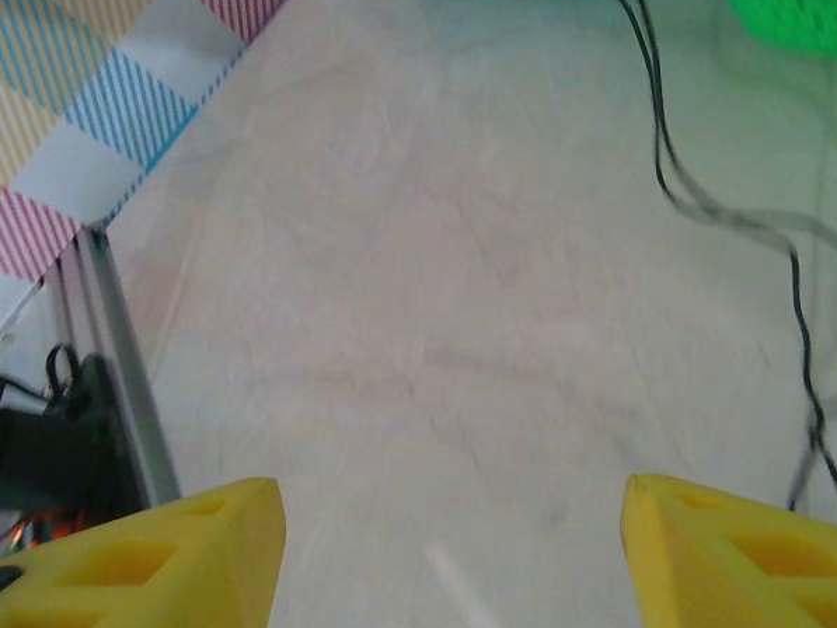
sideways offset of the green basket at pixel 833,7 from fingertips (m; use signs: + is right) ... 0.126
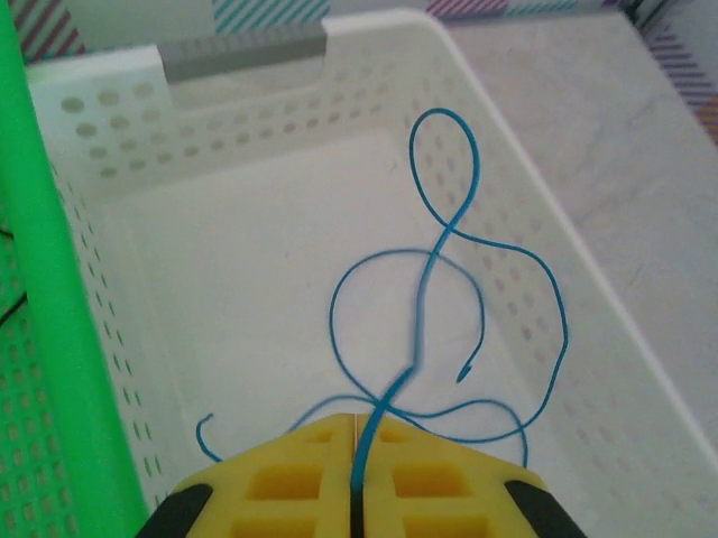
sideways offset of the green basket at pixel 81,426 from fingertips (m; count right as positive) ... -0.076
